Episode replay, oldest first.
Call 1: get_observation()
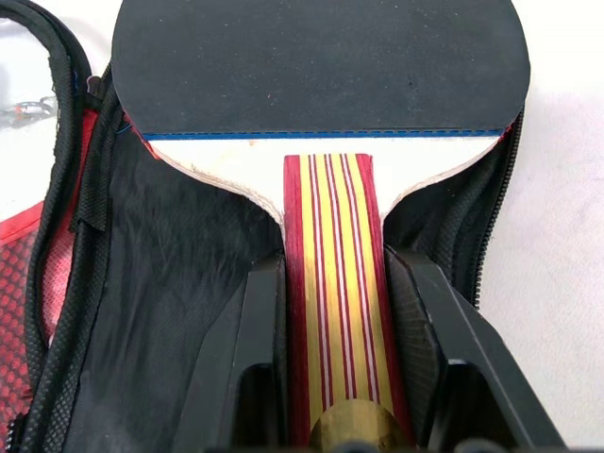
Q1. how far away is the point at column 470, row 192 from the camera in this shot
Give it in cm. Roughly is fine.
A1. 12 cm.

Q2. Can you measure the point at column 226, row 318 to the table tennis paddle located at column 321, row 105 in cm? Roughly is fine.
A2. 8 cm.

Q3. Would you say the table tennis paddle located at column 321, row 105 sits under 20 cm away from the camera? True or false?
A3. True.

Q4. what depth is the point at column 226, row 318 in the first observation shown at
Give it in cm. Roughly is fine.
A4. 7 cm.

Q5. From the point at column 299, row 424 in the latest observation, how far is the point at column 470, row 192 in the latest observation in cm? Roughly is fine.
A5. 9 cm.

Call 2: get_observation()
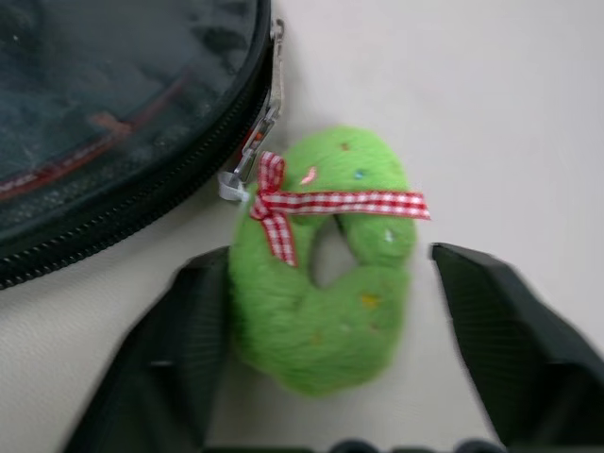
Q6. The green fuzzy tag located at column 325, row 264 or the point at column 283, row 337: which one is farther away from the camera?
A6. The green fuzzy tag located at column 325, row 264.

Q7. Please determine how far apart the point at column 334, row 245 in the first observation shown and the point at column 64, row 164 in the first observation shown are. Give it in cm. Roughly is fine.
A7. 12 cm.

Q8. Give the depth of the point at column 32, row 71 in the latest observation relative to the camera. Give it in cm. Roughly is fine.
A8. 9 cm.

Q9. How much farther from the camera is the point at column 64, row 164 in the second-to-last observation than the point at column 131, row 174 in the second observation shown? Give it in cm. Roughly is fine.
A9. 6 cm.

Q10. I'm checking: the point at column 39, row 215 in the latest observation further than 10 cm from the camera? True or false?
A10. False.

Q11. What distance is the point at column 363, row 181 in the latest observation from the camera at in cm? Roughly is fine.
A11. 11 cm.

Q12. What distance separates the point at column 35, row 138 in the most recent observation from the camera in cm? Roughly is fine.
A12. 8 cm.

